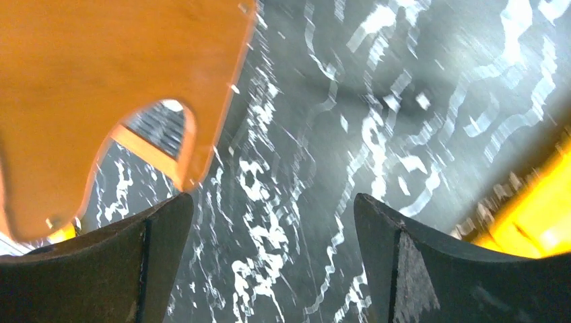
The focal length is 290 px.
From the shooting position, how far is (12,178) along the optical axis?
131 mm

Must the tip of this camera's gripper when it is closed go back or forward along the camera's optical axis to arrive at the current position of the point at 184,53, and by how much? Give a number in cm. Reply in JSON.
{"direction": "forward", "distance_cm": 3.1}

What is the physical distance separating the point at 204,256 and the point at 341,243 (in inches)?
7.18

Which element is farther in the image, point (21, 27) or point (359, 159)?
point (359, 159)

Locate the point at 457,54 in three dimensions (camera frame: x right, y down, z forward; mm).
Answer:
(112, -72, 189)

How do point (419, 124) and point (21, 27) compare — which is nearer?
point (21, 27)

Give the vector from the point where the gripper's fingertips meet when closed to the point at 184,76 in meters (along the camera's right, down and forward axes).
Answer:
(-0.059, -0.076, 0.043)

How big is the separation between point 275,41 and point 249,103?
58 mm

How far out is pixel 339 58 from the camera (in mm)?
218

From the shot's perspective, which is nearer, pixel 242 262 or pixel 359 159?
pixel 359 159

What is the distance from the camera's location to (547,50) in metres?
0.171

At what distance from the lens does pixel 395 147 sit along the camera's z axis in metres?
0.225

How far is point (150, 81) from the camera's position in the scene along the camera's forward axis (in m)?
0.167

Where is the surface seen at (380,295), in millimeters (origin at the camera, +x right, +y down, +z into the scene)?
(36, 49, 110)

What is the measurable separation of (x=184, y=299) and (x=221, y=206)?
0.621 ft

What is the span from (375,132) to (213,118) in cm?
13.7

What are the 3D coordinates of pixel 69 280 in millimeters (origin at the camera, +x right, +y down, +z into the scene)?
(-48, 26, 65)

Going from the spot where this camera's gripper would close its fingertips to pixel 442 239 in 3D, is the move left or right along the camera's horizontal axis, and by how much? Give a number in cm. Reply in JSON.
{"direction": "right", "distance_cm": 5.3}

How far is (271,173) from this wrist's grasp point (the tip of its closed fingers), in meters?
0.131

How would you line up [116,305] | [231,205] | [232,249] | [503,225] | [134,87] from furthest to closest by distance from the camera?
[232,249] → [231,205] → [503,225] → [134,87] → [116,305]

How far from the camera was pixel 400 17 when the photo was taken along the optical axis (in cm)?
19.4

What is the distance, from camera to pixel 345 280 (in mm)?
291

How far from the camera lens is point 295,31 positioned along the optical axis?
224 mm

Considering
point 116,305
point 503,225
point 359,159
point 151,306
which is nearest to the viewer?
point 116,305

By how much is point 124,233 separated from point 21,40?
0.262 ft

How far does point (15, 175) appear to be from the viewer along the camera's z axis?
5.17 inches

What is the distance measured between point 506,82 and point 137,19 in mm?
217
